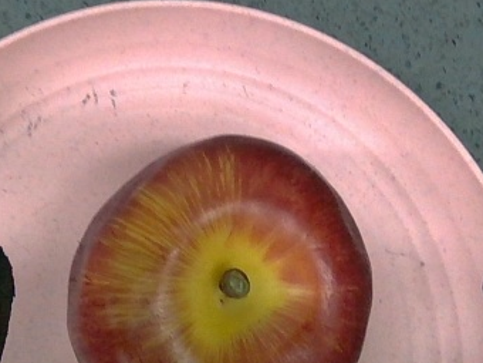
To line up with the wide salmon-pink plate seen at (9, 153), the gripper must shift left.
Counting only the direction the gripper points, the wide salmon-pink plate is ahead of the jaw tips by 0.095m.
